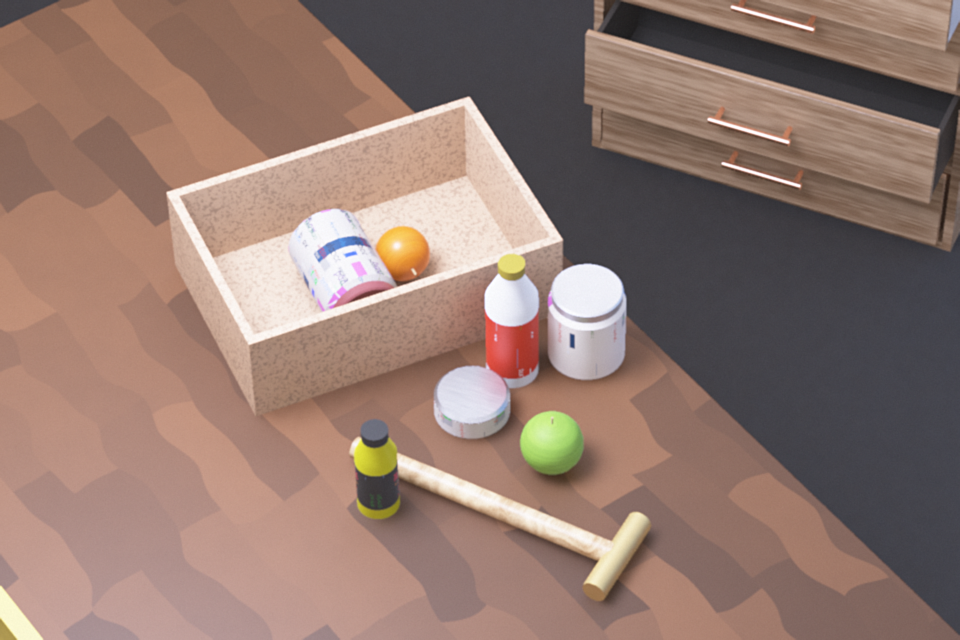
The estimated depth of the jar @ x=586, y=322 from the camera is 3.53 m.
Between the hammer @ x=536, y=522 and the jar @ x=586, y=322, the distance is 0.24 m.
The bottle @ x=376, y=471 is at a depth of 3.41 m.
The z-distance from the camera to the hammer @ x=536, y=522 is 3.43 m.
